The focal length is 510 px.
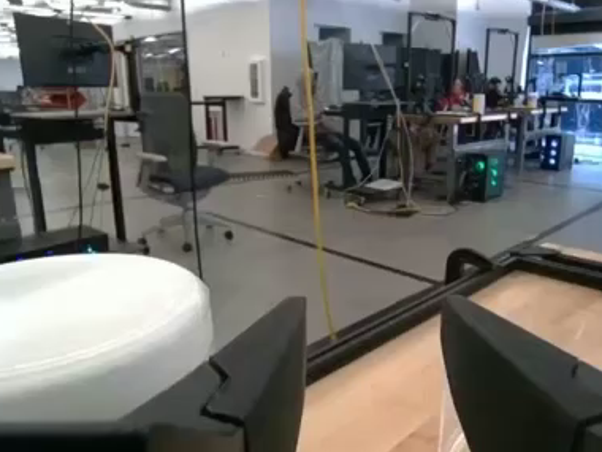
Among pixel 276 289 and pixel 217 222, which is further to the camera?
pixel 217 222

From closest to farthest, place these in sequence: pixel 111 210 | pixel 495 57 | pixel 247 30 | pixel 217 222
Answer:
pixel 111 210
pixel 217 222
pixel 495 57
pixel 247 30

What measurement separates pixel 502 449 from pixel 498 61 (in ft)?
20.067

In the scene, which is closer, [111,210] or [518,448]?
[518,448]

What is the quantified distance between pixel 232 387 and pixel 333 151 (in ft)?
17.353

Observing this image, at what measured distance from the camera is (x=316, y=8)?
591.5 cm

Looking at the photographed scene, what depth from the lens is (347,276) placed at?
10.177ft

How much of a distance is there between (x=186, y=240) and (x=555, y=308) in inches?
128.69

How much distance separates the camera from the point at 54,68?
8.980 feet

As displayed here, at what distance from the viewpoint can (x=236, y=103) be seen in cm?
630.5

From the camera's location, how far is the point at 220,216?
4.376m

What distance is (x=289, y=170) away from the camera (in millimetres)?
5584

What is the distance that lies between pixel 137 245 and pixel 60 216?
0.492 meters

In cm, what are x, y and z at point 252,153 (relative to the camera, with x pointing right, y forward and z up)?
(-58.6, 630.2, 89.2)

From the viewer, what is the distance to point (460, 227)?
13.016ft

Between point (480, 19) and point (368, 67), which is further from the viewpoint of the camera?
point (480, 19)

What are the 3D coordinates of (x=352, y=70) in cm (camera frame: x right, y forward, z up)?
(48.1, 475.3, 144.8)

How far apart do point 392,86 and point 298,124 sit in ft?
3.557

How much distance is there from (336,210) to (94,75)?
236.8cm

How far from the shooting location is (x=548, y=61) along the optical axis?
5.384m

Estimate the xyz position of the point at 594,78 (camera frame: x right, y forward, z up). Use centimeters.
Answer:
(309.4, 522.3, 155.4)

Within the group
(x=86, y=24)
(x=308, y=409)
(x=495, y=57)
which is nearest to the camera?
(x=308, y=409)

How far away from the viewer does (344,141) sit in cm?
504.8
